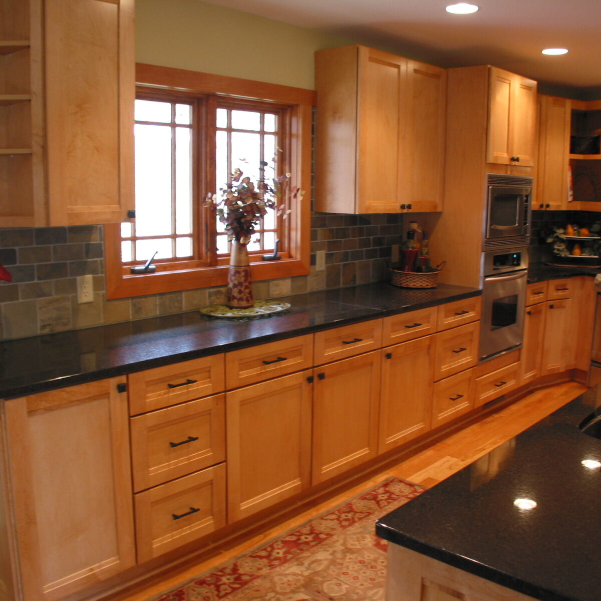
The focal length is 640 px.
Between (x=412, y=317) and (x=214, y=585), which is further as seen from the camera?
(x=412, y=317)

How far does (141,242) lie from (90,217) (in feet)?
2.28

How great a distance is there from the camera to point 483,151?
389 centimetres

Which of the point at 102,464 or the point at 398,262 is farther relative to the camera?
the point at 398,262

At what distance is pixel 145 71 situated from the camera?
2.75m

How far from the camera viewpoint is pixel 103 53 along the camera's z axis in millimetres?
2227

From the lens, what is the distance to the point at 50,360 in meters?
2.17

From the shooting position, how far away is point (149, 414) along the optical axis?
2.24m

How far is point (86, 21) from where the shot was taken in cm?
217

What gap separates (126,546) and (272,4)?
243 cm

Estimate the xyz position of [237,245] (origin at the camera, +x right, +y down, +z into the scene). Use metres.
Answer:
(-0.30, -0.26, 3.01)

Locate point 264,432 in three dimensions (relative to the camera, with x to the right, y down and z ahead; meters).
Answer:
(-0.15, 0.56, 2.68)

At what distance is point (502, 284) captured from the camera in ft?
13.5

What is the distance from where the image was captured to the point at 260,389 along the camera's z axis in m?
2.62

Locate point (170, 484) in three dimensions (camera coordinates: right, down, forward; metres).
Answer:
(-0.48, 0.68, 2.35)

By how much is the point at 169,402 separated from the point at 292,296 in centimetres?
137

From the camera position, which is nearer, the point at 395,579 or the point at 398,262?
the point at 395,579

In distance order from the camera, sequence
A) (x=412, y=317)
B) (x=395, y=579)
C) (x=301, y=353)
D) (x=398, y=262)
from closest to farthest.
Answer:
(x=395, y=579) < (x=301, y=353) < (x=412, y=317) < (x=398, y=262)

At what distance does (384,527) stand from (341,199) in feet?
8.30

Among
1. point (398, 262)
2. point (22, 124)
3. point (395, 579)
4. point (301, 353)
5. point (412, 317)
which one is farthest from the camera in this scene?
point (398, 262)

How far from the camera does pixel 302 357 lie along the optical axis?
278 centimetres

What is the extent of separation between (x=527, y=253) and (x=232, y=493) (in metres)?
2.79

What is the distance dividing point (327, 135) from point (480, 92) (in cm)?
107
